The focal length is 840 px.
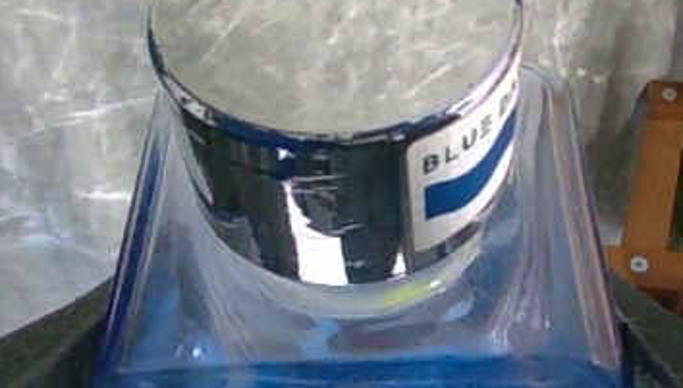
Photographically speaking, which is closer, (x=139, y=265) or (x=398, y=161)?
(x=398, y=161)

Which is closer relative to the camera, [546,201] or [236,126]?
[236,126]

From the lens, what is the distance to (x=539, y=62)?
360 millimetres

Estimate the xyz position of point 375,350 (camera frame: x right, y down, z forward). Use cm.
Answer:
(0.4, 1.7, 9.3)

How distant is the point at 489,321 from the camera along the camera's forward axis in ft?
0.312

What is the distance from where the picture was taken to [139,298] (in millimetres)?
102

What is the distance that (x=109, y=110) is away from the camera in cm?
27.9

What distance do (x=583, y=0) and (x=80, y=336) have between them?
0.974 ft

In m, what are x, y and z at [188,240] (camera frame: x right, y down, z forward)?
(-0.018, 0.006, 0.105)

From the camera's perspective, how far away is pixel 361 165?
80 mm

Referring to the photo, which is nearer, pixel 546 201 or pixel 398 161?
pixel 398 161

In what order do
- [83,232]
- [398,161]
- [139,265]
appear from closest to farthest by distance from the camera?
[398,161] < [139,265] < [83,232]

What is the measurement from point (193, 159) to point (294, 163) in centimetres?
1.5

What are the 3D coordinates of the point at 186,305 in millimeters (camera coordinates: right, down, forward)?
(-18, 13, 99)

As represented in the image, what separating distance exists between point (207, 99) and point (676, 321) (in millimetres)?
62

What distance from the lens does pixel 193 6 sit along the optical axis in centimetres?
9.0

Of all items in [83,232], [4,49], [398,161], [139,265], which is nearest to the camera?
[398,161]

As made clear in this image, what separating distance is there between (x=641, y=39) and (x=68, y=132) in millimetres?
259

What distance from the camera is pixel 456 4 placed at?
0.288 ft

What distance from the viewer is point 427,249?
0.303ft

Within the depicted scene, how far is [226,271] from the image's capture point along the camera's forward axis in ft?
0.330

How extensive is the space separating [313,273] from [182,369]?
1.8cm

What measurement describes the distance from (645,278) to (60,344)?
289 mm
